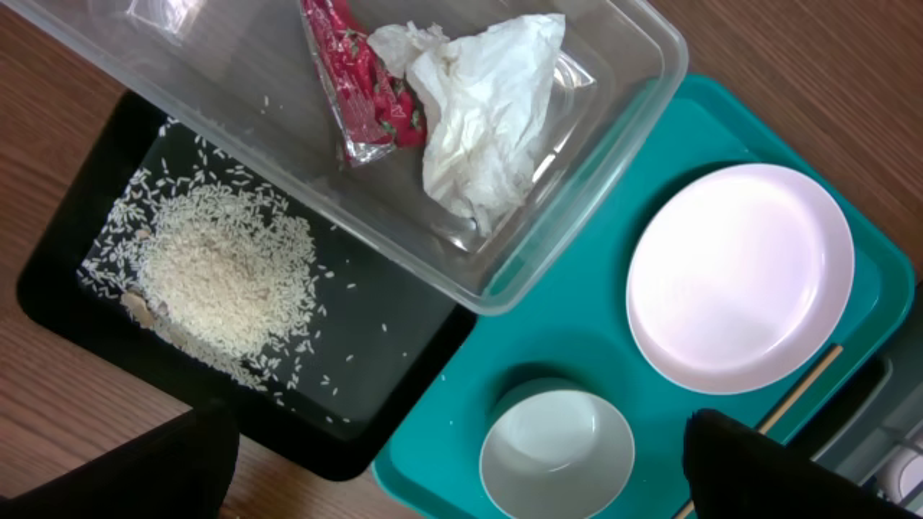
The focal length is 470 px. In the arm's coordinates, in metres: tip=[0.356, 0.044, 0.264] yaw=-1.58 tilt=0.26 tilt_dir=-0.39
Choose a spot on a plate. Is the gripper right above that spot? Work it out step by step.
Plate: at (742, 267)
Going straight down, the gripper lands at: (427, 231)
Offset right in the image: about 0.257 m
Offset up in the image: about -0.030 m
Image right, in the arm's axes = (cos(yaw), sin(yaw)) = (cos(-1.58), sin(-1.58)) = (-0.009, -1.000)
Image up, in the arm's axes = (-sin(yaw), cos(yaw)) = (1.000, -0.009)
Move = offset right * image right + offset up * image up = 0.257 * (-0.009, -1.000) + (-0.030) * (1.000, -0.009) = (-0.032, -0.257) m
Goal = tip + move = (0.356, 0.044) + (-0.032, -0.257) = (0.324, -0.213) m
Distance to move = sqrt((-0.032)^2 + (-0.257)^2) = 0.259 m
Lined up (within 0.02 m)? 0.259 >= 0.02, so no
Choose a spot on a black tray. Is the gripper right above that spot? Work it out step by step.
Black tray: at (335, 453)
Going straight down, the gripper lands at: (427, 231)
Offset right in the image: about -0.077 m
Offset up in the image: about -0.184 m
Image right, in the arm's axes = (cos(yaw), sin(yaw)) = (cos(-1.58), sin(-1.58)) = (-0.009, -1.000)
Image up, in the arm's axes = (-sin(yaw), cos(yaw)) = (1.000, -0.009)
Move = offset right * image right + offset up * image up = -0.077 * (-0.009, -1.000) + (-0.184) * (1.000, -0.009) = (-0.183, 0.079) m
Goal = tip + move = (0.356, 0.044) + (-0.183, 0.079) = (0.173, 0.123) m
Distance to move = sqrt((-0.183)^2 + 0.079^2) = 0.199 m
Lined up (within 0.02 m)? 0.199 >= 0.02, so no
